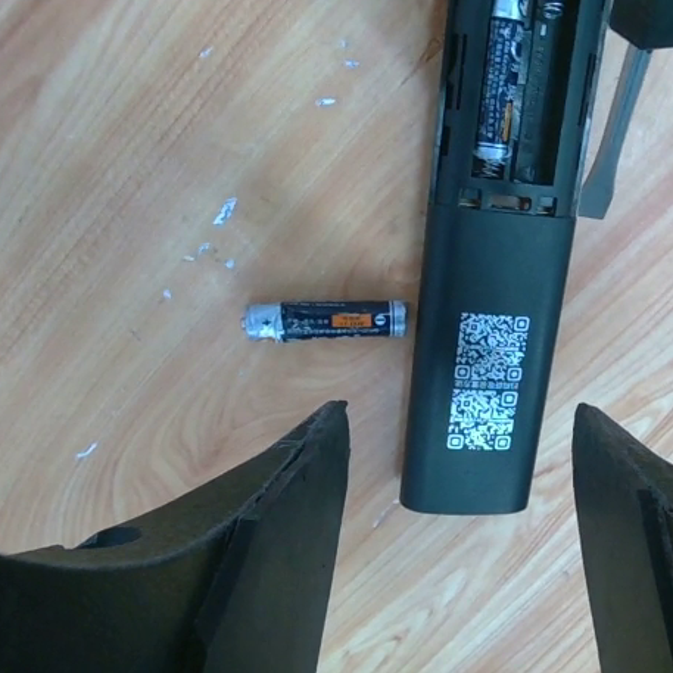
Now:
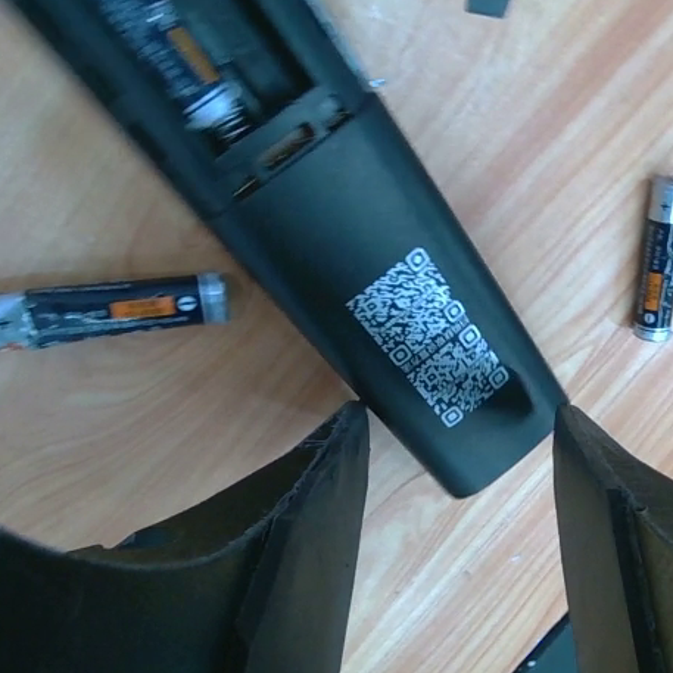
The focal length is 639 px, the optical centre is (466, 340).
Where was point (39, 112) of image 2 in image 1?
[306, 189]
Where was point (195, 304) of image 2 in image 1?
[385, 320]
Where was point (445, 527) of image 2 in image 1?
[551, 527]
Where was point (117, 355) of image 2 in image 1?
[328, 353]
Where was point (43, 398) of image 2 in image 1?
[277, 378]
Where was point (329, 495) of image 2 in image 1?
on the gripper
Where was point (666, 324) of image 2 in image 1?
out of view
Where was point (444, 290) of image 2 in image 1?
moved
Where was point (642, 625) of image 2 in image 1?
on the gripper
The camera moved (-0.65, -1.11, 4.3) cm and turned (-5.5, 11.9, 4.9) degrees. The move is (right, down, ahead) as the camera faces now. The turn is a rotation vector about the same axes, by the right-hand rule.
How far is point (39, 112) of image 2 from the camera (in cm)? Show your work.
Match in image 1: (306, 189)
Lens distortion: too large to triangulate
Estimated depth ≈ 10.4 cm
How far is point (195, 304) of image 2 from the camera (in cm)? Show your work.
Match in image 1: (385, 320)
Lens distortion: small
Corrected for the turn = (385, 320) rotated by (5.5, -11.9, -4.9) degrees = (239, 269)
Parallax in x = 239 − 195 = 44 px
Pixels from centre = 239 − 466 = -227 px
Depth = (focal length × move right − pixels from centre × move ahead) / parallax = (639 × (-0.65) − (-227) × 4.3) / 44 = (-415.35 − (-976.1)) / 44 = 560.75 / 44 = 12.7 cm
